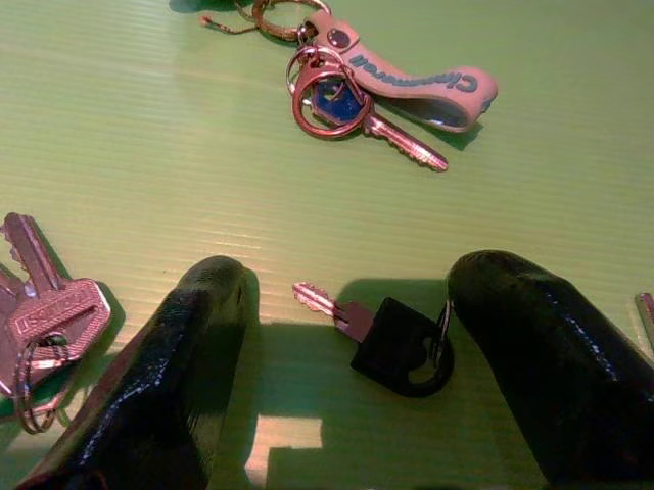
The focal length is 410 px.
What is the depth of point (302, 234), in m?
0.12
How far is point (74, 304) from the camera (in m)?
0.10
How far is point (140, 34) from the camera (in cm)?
14.1
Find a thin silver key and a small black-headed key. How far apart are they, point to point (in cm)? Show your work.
Thin silver key: pixel (351, 316), depth ≈ 10.4 cm
Small black-headed key: pixel (391, 336), depth ≈ 10.2 cm
Offset across the image ≈ 1.1 cm
Depth offset = 10.4 - 10.2 = 0.2 cm
Total distance = √(offset across the image² + depth offset²) = √(1.1² + 0.2²) = 1.1 cm
